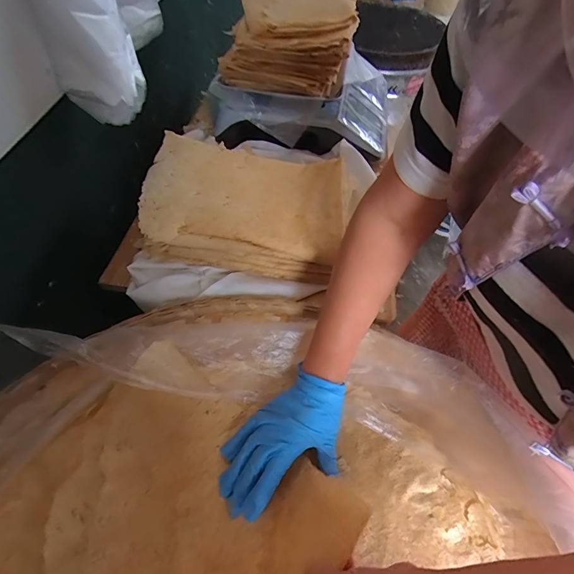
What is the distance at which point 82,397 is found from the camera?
443 millimetres

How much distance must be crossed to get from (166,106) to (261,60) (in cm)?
45.3

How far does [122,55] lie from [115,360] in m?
0.415

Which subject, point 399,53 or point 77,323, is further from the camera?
point 399,53

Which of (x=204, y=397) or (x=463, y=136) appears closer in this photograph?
(x=463, y=136)

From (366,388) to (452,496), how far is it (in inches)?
5.87

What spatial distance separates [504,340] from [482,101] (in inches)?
7.66

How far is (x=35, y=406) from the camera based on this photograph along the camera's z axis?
44.0cm

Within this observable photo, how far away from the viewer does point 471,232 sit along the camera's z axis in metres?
0.285

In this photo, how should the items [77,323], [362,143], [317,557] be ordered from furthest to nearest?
[362,143], [77,323], [317,557]

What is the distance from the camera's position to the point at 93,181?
2.228 feet

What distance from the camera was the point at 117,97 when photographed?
1.673 feet

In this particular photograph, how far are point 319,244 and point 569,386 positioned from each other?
34.1 cm

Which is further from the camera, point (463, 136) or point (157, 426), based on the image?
point (157, 426)

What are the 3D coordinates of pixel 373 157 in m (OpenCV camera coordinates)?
(0.171, -0.258, 0.727)

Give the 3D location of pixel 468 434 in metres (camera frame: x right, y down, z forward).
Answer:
(0.221, 0.180, 0.443)

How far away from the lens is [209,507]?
1.314ft

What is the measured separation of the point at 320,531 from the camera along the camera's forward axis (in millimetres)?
360

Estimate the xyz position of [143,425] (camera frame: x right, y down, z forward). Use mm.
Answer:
(-171, 164, 437)

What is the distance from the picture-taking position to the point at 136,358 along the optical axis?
1.425ft

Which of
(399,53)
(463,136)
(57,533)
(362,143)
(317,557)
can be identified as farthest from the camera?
(399,53)

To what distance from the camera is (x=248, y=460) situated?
1.360 ft

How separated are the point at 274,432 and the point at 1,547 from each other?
0.297m
